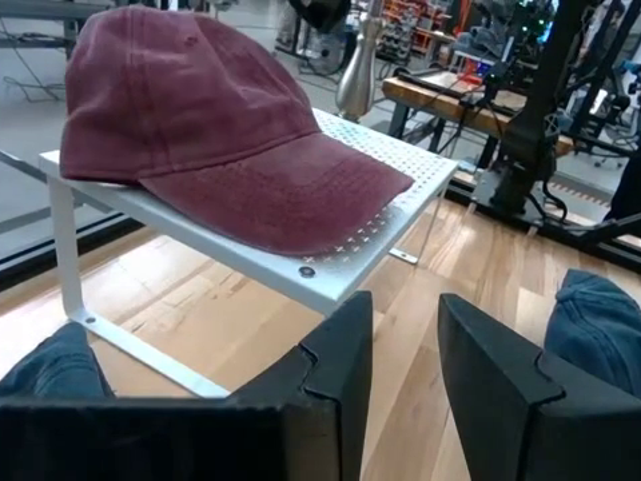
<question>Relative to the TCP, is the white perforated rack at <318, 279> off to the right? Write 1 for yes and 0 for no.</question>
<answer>0</answer>
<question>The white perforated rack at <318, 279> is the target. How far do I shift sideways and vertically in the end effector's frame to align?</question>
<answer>39 mm to the left / 47 mm down.</answer>
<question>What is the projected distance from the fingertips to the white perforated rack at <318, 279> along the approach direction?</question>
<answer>Approximately 127 mm.</answer>
